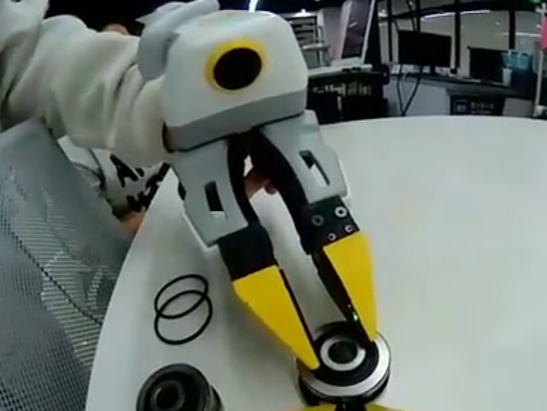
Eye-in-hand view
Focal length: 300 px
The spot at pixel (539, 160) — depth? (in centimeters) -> 33
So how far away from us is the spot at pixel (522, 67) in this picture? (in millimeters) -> 1628
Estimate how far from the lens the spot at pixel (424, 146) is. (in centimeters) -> 40
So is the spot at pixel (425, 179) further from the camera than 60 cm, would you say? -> no
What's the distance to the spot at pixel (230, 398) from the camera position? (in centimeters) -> 12
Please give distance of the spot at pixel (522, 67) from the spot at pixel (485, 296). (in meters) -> 2.64
